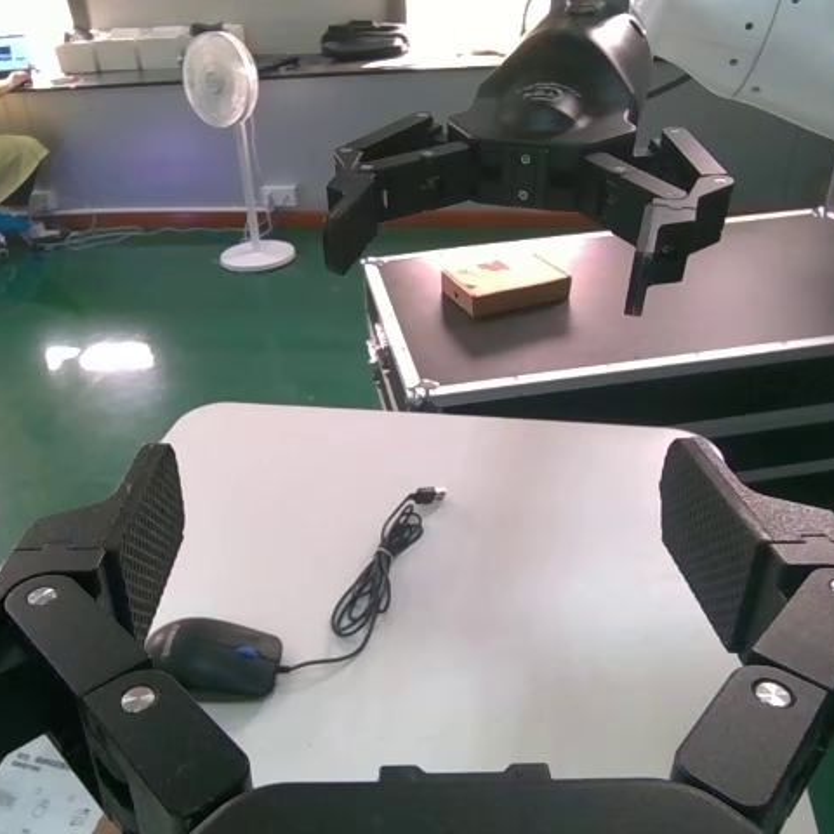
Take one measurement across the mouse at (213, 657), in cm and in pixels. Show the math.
True size ~ 5.7 cm
Edge pixels: (213, 619), (213, 699)
Apparent size = 699 - 619 = 80 px
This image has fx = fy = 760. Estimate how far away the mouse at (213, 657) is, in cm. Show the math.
Depth = focal length * true size / apparent size = 760 * 5.7 / 80 = 54.1 cm
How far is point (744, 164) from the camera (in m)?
3.473
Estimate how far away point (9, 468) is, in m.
2.205
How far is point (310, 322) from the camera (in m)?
3.060
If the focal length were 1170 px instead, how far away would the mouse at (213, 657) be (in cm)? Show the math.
Depth = focal length * true size / apparent size = 1170 * 5.7 / 80 = 83.4 cm
